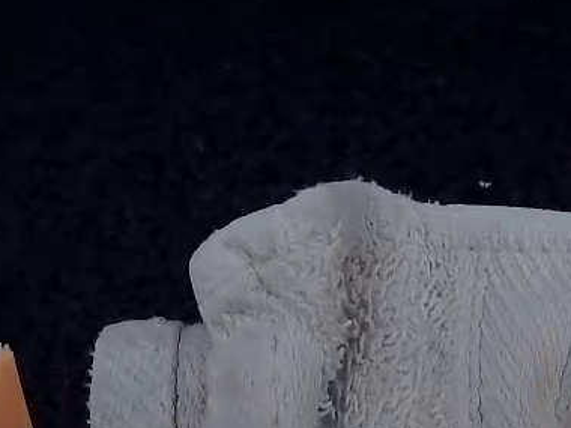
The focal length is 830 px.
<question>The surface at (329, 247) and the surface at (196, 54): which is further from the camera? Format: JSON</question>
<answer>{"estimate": "surface at (196, 54)"}</answer>
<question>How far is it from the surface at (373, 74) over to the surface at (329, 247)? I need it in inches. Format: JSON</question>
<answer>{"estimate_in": 2.7}</answer>
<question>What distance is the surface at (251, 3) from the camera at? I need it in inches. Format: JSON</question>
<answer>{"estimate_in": 7.3}</answer>
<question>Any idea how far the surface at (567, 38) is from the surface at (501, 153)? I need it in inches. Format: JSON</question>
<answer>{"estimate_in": 1.4}</answer>
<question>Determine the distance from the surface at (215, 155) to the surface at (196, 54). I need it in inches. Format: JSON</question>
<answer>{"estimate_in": 1.1}</answer>
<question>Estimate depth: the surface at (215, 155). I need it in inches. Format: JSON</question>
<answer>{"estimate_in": 6.6}</answer>
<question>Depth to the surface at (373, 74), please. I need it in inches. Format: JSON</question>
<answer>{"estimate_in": 6.8}</answer>
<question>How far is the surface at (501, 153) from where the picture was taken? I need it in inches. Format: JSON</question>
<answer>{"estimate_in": 6.4}</answer>
